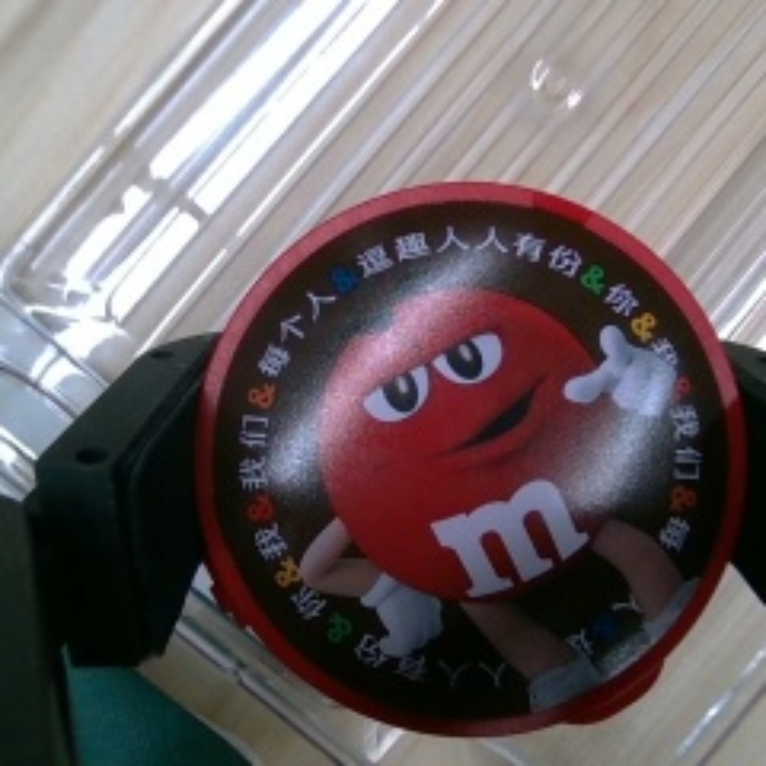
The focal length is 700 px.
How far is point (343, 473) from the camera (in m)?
0.07
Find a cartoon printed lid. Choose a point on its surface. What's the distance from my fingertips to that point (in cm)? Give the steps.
Where the fingertips would meet: at (473, 395), depth ≈ 11.2 cm
Cartoon printed lid: at (470, 442), depth ≈ 7.0 cm
Forward = object depth − fingertip depth = 7.0 − 11.2 = -4.2 cm
Right of the fingertips ≈ -0.4 cm
Down from the fingertips ≈ 0.4 cm
Straight-line distance = √(forward² + right² + down²) = √((-4.2)² + (-0.4)² + 0.4²) = 4.2 cm
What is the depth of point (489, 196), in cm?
7.2
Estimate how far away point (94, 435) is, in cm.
7.1
